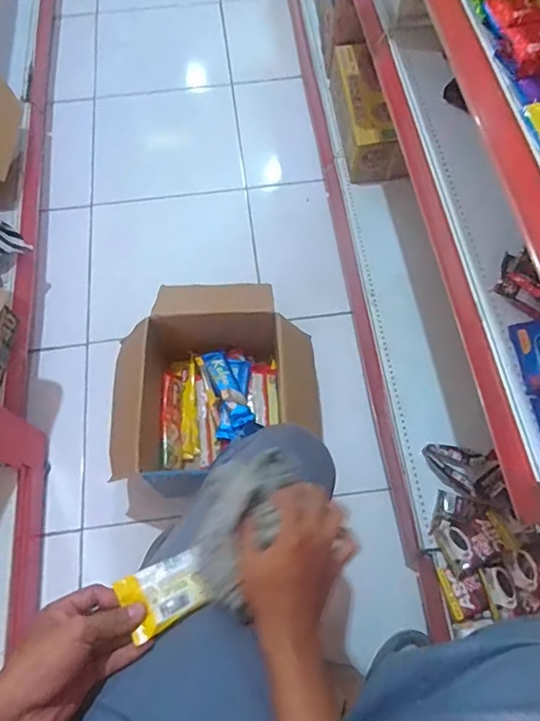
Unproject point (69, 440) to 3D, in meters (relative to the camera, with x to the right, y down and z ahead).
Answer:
(-0.418, 0.167, 1.047)

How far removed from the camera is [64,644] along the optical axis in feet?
1.23

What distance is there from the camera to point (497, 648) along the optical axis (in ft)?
1.53

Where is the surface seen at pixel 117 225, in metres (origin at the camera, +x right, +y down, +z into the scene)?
(-0.392, -0.346, 1.290)

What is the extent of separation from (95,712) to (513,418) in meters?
0.54

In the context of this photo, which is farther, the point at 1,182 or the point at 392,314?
the point at 1,182

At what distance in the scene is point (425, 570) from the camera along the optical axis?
2.798 ft

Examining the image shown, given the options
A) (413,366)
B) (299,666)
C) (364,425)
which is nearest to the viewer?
(299,666)

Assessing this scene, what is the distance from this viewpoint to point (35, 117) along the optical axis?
1.37 metres

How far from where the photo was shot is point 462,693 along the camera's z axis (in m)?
0.45

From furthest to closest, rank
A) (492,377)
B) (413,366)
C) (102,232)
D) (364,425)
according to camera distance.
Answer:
(102,232)
(364,425)
(413,366)
(492,377)

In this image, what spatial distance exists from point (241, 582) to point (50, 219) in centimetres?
114.6

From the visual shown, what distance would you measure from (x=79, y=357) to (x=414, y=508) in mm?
775

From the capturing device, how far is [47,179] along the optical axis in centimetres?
130.2

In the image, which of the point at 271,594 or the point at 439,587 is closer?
the point at 271,594

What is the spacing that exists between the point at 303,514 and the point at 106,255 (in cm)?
99.2

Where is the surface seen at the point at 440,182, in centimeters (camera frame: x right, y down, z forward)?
(26.9, -28.1, 79.2)

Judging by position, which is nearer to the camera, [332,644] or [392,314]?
[332,644]

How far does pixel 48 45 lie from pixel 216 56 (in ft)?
1.67

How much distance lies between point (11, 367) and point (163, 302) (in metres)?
0.35

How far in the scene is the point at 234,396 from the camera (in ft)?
3.17

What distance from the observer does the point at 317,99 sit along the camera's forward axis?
1.35 meters

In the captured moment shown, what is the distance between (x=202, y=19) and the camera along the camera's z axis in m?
1.63
